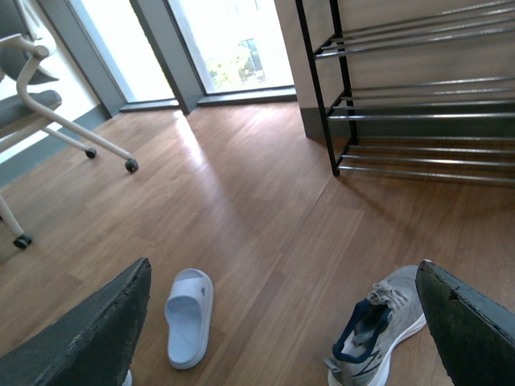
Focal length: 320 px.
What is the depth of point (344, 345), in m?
0.529
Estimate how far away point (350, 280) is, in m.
0.685
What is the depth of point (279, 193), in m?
1.013
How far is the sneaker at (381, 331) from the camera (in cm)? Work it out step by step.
Actual size: about 8.7 cm
Edge pixels: (353, 312), (398, 342)
Size in pixels = sqrt((398 - 353)^2 + (342 - 312)^2) = 54 px
Distance from the camera = focal length * actual size / size in pixels = 320 * 8.7 / 54 = 51.6 cm
